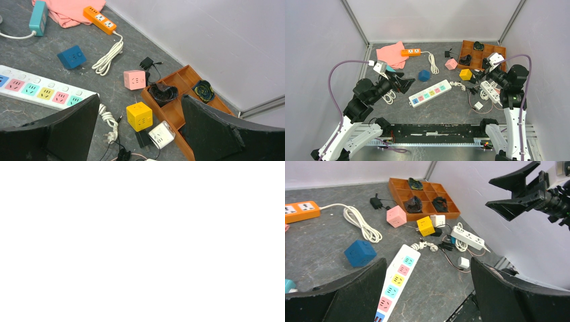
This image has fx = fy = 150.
### How far should the hand move laterally to line up with the loose white plug located at (109, 135)? Roughly is fine.
91 millimetres to the left

### Relative to the gripper, is the tray located at (173, 112) on the left? (Y/N)
N

### Still short of the tray located at (173, 112) after the jaws advance 68 millimetres straight ahead? (Y/N)
Y

